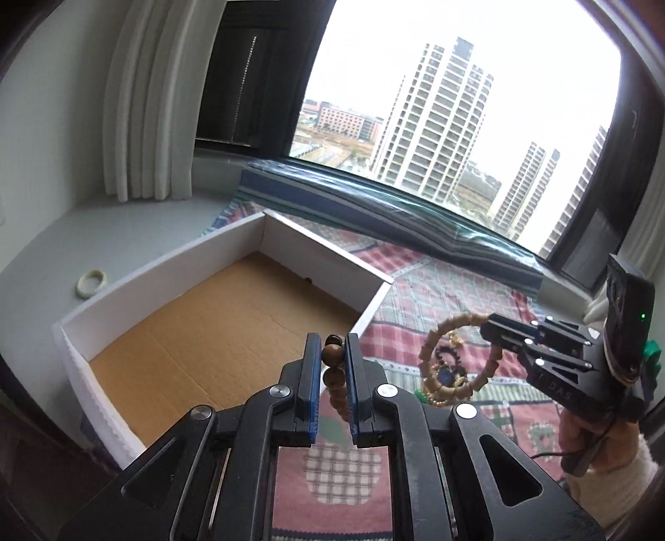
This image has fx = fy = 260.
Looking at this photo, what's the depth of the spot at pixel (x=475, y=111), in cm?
65.4 cm

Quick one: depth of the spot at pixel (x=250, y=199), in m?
0.748 m

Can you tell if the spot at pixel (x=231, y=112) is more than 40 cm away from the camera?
Yes

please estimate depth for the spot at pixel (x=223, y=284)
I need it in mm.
469 mm

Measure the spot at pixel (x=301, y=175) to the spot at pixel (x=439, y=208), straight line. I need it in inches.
19.4 in

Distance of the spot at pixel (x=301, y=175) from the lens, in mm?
727 mm

